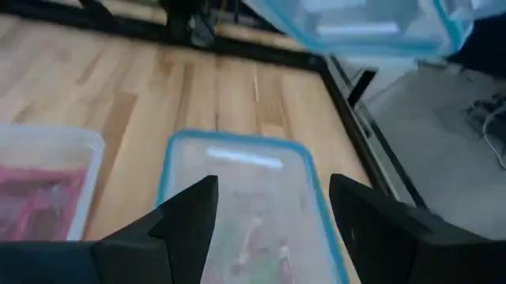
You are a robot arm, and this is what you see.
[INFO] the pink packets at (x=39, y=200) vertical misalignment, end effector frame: Down by 11 cm
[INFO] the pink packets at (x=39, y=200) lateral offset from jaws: Left by 25 cm
